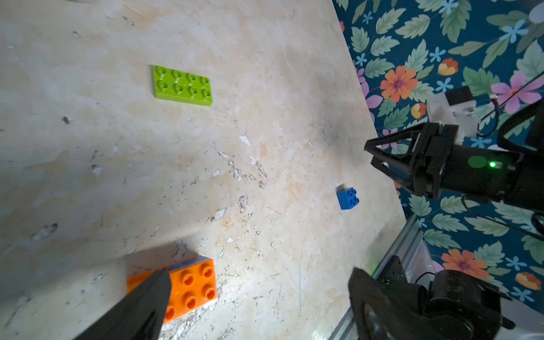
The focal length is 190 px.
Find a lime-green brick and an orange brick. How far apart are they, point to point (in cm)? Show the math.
Lime-green brick: at (178, 86), depth ≈ 21.3 cm
Orange brick: at (193, 292), depth ≈ 15.4 cm
Difference in the image plane ≈ 18.5 cm
Depth difference = 21.3 - 15.4 = 5.9 cm
Straight-line distance = √(difference in the image plane² + depth difference²) = √(18.5² + 5.9²) = 19.4 cm
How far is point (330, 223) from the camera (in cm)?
33.8
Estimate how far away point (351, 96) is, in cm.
50.3
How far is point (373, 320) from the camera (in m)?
0.079
